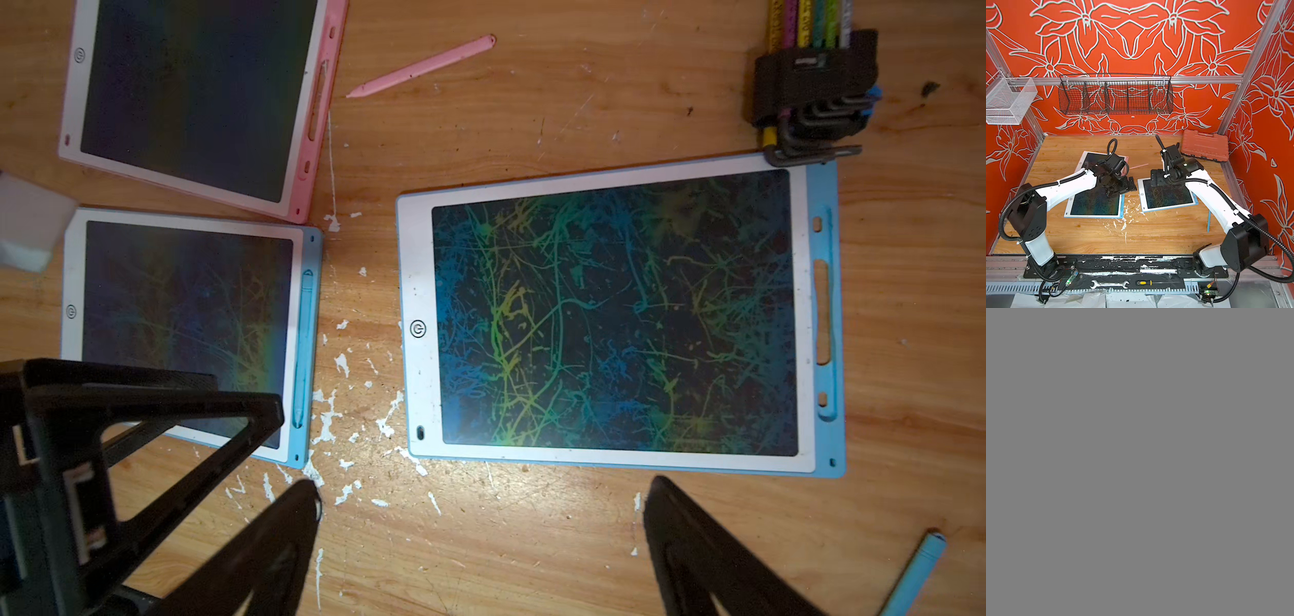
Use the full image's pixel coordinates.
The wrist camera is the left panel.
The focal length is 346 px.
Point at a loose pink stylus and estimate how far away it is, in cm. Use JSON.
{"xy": [422, 67], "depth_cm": 26.2}
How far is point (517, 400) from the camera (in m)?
0.251
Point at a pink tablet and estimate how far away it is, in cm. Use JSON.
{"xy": [196, 96], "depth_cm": 30.8}
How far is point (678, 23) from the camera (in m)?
0.224
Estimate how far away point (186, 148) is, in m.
0.312
